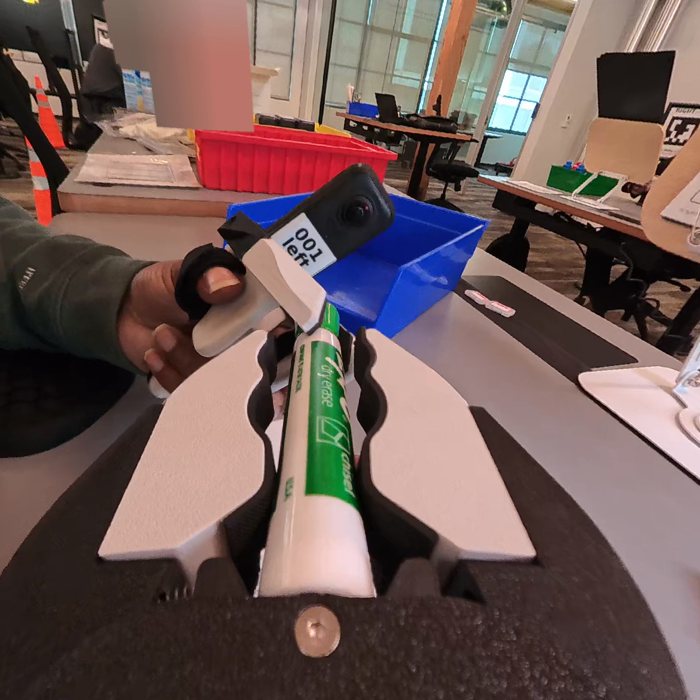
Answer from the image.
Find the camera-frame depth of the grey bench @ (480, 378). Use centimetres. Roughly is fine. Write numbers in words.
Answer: forty-one centimetres
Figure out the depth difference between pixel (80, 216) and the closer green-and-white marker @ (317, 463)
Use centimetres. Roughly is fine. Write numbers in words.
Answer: fifty-three centimetres
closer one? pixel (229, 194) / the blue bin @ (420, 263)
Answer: the blue bin @ (420, 263)
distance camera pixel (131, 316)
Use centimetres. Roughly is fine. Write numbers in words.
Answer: twenty-four centimetres
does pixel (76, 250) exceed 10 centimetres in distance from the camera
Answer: yes
